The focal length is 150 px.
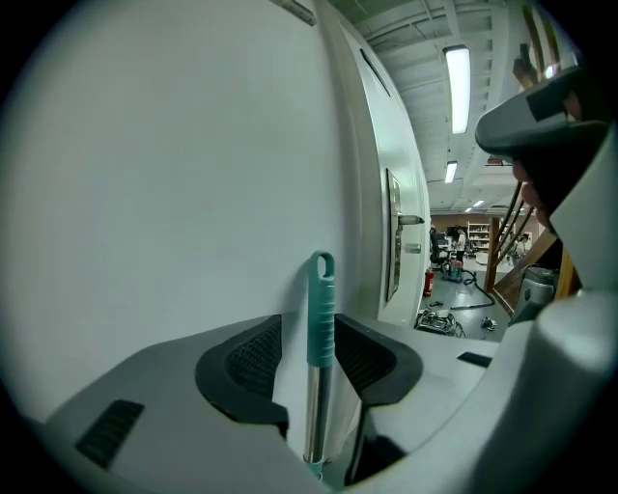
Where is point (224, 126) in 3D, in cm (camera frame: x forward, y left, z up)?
(7.2, 5.7, 8.0)

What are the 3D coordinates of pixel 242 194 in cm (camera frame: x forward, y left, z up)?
(8.8, 4.4, 3.4)

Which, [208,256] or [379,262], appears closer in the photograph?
[208,256]

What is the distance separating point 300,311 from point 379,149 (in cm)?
38.9

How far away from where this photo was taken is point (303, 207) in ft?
0.42

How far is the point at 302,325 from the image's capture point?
13.5 centimetres

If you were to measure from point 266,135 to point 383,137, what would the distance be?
0.41 metres

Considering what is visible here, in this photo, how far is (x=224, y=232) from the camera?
8.1cm

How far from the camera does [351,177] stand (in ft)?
0.61

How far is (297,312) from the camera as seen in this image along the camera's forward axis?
12.9 centimetres

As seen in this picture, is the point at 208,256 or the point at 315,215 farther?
the point at 315,215

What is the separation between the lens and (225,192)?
8.0 centimetres

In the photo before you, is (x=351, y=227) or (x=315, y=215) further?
(x=351, y=227)

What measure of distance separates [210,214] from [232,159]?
0.129ft

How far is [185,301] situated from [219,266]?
0.03 meters

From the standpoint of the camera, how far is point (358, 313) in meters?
0.22

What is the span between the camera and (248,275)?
0.309 feet
